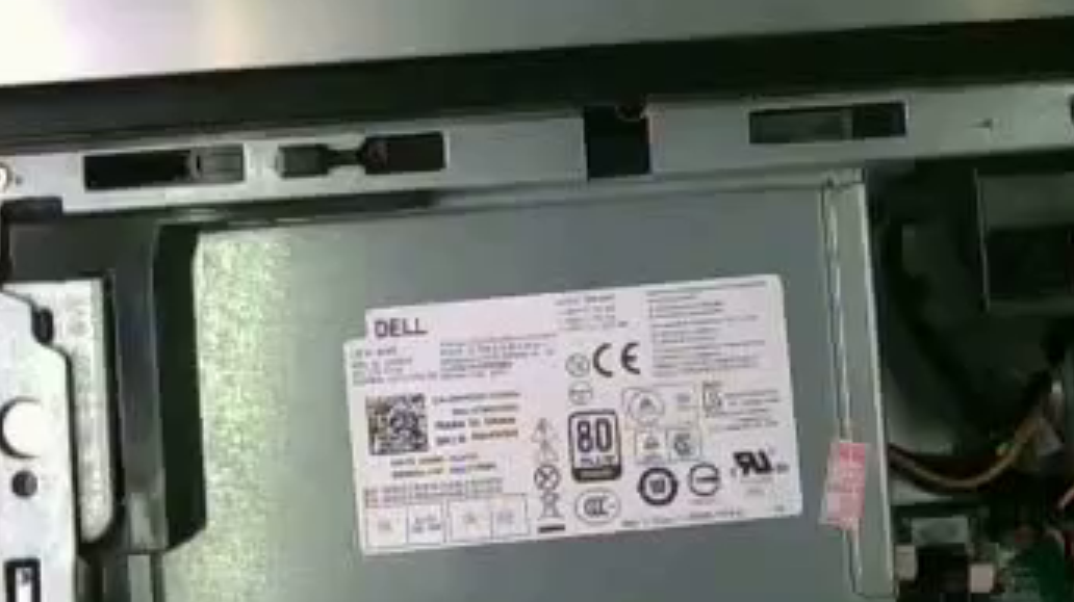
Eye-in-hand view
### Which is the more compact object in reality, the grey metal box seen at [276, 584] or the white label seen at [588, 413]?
white label

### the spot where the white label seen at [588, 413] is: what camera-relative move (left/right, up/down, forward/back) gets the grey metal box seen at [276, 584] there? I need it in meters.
0.054 right; 0.030 up; 0.002 forward

